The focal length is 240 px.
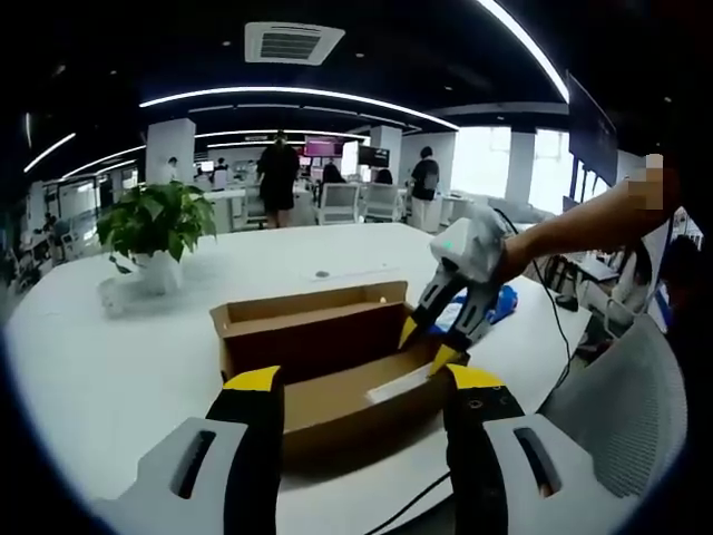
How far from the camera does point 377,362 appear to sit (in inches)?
14.32

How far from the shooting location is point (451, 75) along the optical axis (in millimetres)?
2730

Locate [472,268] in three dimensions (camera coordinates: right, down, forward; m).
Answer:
(0.110, 0.002, 0.223)

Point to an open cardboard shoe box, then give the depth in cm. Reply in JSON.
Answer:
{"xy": [322, 347], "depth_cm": 33.1}

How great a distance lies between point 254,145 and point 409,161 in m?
4.513

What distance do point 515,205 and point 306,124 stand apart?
563.1 cm

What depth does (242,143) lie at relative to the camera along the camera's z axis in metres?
5.122

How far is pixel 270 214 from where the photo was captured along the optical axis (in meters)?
2.822

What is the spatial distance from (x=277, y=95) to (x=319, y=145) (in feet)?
7.289

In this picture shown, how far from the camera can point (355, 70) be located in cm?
294.9

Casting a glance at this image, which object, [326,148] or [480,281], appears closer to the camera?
[480,281]

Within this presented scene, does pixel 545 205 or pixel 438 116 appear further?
pixel 438 116

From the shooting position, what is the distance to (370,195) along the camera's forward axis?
342.8 cm

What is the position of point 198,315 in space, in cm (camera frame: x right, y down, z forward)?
(-36.6, 11.1, 41.7)

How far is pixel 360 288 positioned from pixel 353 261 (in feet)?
0.886

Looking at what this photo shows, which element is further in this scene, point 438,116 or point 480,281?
point 438,116

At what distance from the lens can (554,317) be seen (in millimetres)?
496

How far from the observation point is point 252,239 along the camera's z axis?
0.946m
